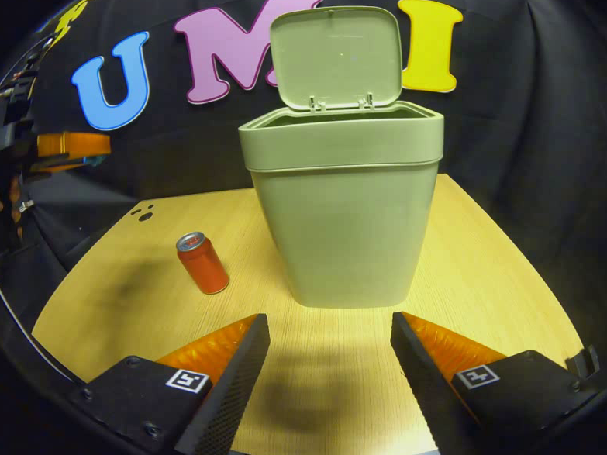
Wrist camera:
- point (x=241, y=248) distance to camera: 516 millimeters
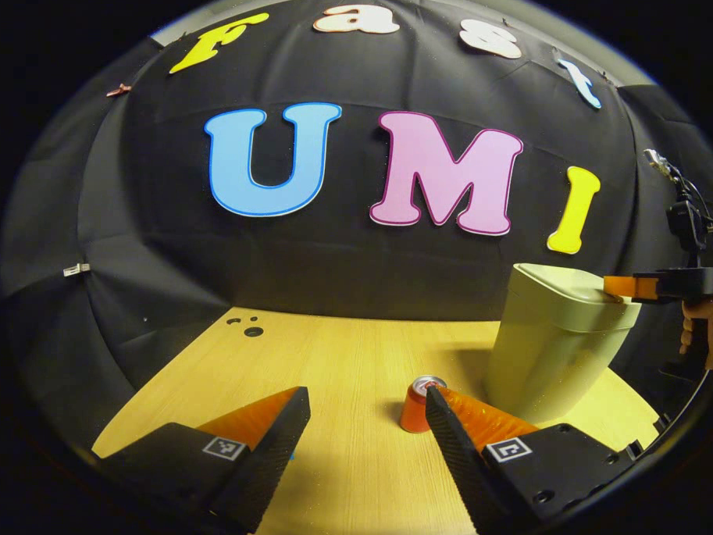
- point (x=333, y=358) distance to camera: 511 millimeters
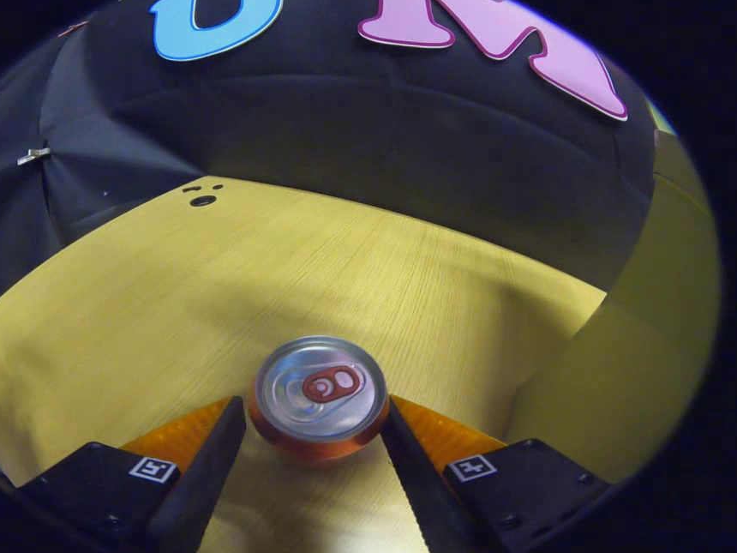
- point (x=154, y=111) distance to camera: 350 millimeters
